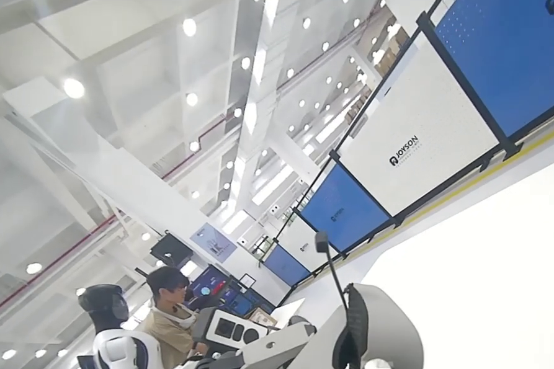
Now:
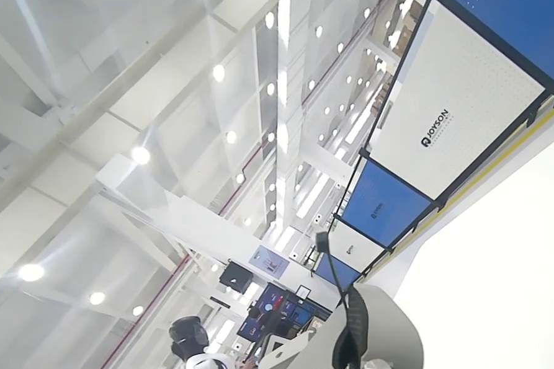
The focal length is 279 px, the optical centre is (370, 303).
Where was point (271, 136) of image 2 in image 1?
[238, 112]
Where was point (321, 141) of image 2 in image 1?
[291, 132]
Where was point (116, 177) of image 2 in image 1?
[33, 104]
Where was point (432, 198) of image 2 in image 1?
[391, 215]
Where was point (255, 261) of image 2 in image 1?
[197, 238]
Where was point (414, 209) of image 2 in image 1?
[372, 221]
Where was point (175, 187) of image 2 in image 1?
[112, 135]
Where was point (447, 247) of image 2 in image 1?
[403, 259]
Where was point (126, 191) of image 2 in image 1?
[44, 123]
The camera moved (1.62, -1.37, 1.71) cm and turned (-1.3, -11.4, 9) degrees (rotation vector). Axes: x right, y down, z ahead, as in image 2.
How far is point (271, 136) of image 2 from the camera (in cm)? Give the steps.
In image 1: (238, 112)
Lens distortion: small
Corrected for the turn = (238, 112) rotated by (1.3, 11.4, -9) degrees = (273, 136)
Disparity in x = 273 - 271 = 2 px, too small to triangulate
Depth ≈ 490.9 cm
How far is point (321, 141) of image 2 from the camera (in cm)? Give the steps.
In image 1: (291, 132)
Lens distortion: small
Corrected for the turn = (291, 132) rotated by (1.3, 11.4, -9) degrees = (323, 141)
Disparity in x = 323 - 321 = 2 px, too small to triangulate
Depth ≈ 558.9 cm
